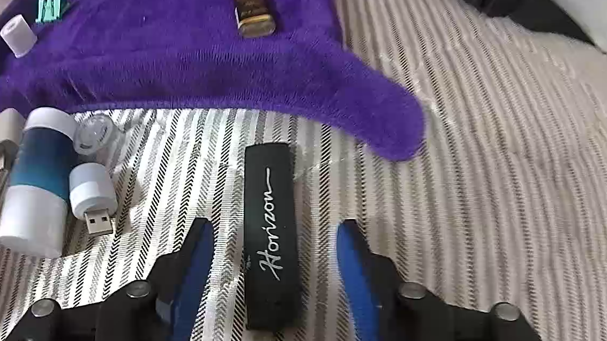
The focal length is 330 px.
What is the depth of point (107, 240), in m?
0.139
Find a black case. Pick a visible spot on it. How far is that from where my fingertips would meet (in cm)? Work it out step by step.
Where the fingertips would meet: at (277, 233), depth ≈ 12.9 cm
Black case: at (271, 240), depth ≈ 12.2 cm
Ahead = object depth − fingertip depth = 12.2 − 12.9 = -0.7 cm
Right of the fingertips ≈ -0.2 cm
Down from the fingertips ≈ 0.1 cm
Straight-line distance = √(ahead² + right² + down²) = √((-0.7)² + (-0.2)² + 0.1²) = 0.7 cm
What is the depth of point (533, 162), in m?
0.135
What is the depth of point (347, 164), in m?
0.148
